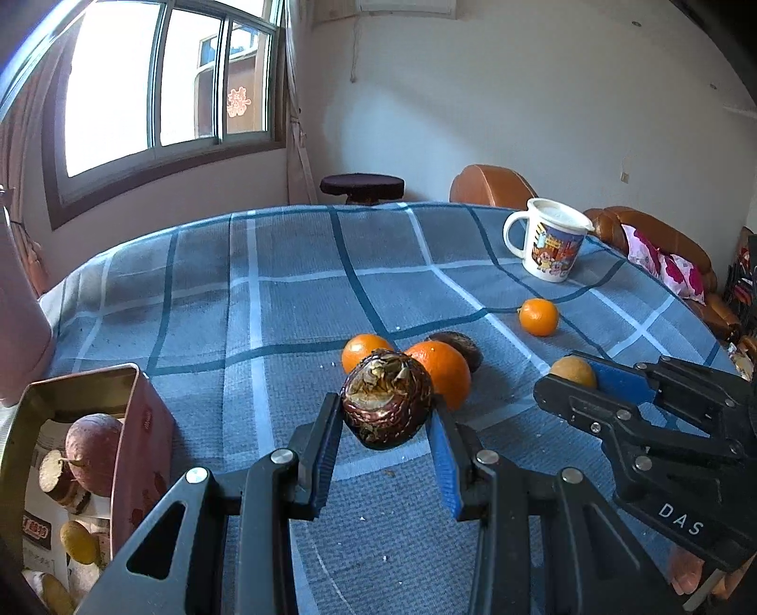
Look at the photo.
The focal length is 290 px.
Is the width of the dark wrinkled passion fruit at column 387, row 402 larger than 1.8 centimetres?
yes
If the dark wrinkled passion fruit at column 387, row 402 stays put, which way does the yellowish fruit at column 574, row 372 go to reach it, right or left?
left
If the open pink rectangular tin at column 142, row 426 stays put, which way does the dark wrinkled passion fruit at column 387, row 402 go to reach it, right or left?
left
